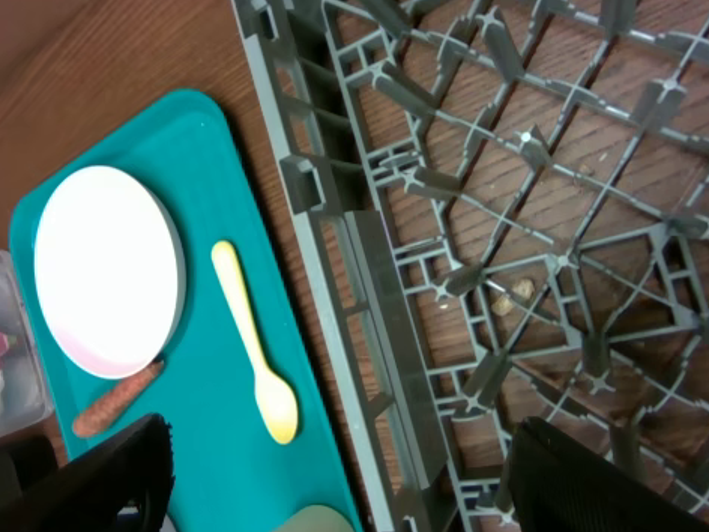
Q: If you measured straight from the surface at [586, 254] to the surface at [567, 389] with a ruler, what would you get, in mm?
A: 76
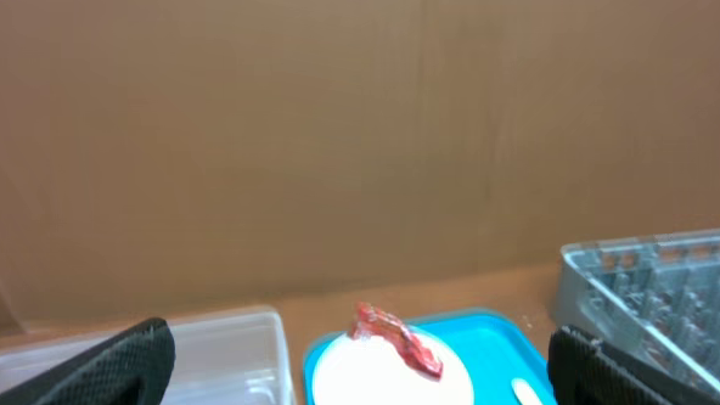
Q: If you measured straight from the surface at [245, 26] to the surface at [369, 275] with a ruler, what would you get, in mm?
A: 432
